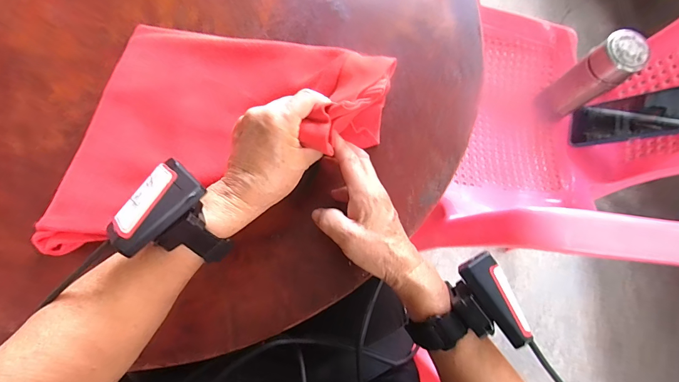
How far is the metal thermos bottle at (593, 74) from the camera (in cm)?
54.2
